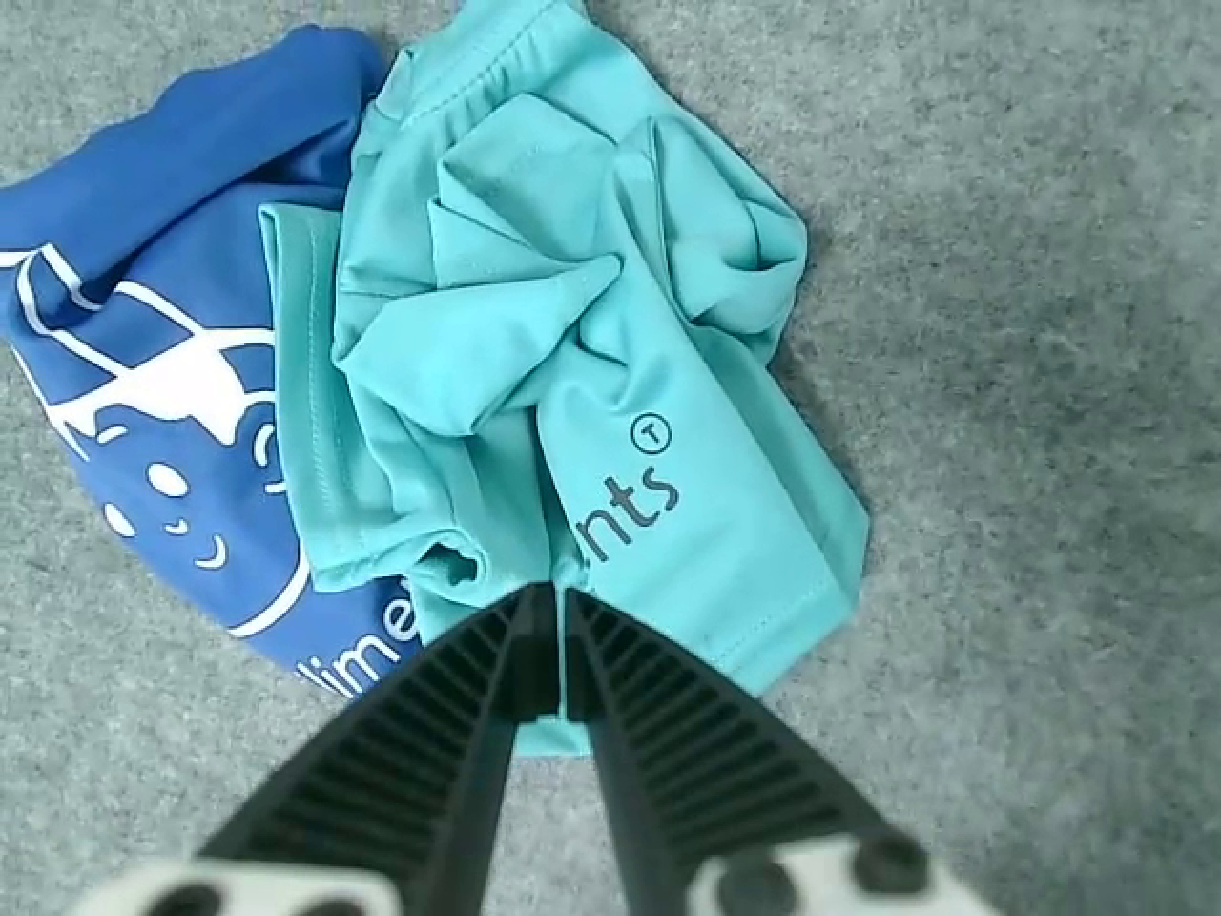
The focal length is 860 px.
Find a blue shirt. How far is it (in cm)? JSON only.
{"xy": [134, 344], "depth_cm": 22.4}
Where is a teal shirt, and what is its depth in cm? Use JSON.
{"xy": [575, 365], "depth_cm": 22.9}
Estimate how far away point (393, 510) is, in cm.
23.0
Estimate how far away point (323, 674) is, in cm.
26.9
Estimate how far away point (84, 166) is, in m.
0.23
